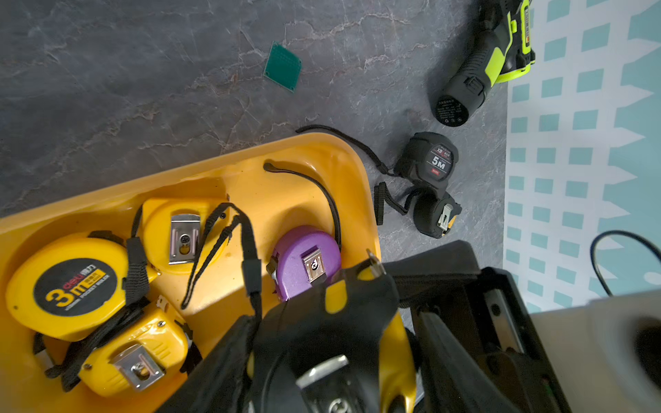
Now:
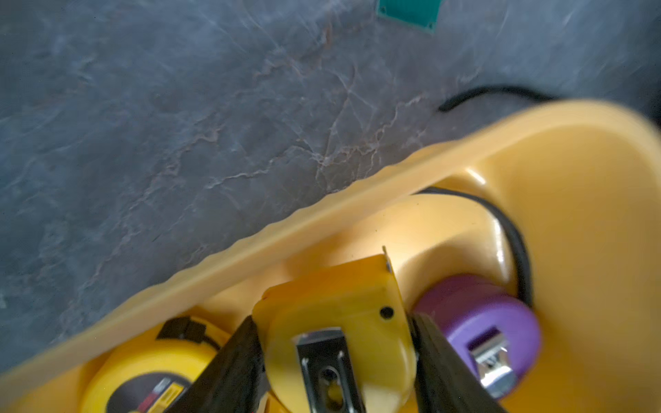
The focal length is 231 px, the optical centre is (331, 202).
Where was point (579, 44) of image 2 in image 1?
[364, 116]
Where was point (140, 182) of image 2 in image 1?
[83, 135]
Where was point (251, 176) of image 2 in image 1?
[174, 147]
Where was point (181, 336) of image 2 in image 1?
[106, 238]
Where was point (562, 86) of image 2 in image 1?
[356, 133]
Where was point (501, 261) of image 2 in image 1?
[328, 220]
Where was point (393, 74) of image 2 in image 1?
[271, 107]
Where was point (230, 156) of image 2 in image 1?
[160, 131]
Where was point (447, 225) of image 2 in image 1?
[299, 197]
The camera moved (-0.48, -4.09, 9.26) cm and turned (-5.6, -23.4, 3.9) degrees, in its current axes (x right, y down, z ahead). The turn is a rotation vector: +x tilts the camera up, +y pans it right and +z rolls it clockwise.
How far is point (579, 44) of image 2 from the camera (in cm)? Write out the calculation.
Same point in image 1: (364, 116)
Lens distortion: small, but non-square pixels can throw off triangulation
Estimated depth ≈ 12.3 cm
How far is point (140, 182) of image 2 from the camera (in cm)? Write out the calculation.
Same point in image 1: (83, 135)
Lens distortion: small
Without the rotation = (83, 135) rotated by (5.6, 23.4, -3.9) degrees = (223, 141)
Parallax in x = 223 - 140 = 83 px
Pixels from centre = 223 - 331 = -108 px
Depth = (focal length * move right - pixels from centre * move ahead) / parallax = (231 * (-0.48) - (-108) * 9.26) / 83 = (-110.88 - (-1000.08)) / 83 = 889.2 / 83 = 10.7 cm
